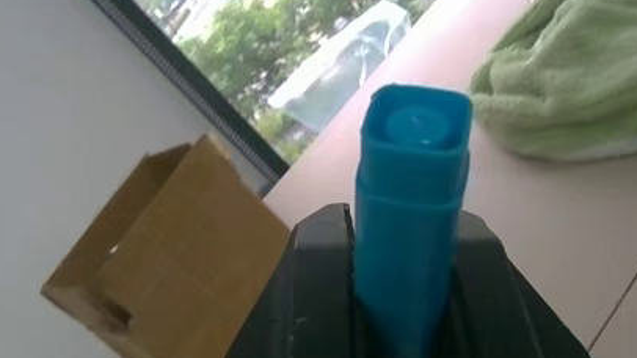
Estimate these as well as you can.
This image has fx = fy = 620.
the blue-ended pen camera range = 6.3 cm
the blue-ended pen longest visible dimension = 3.0 cm
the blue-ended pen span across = 1.1 cm
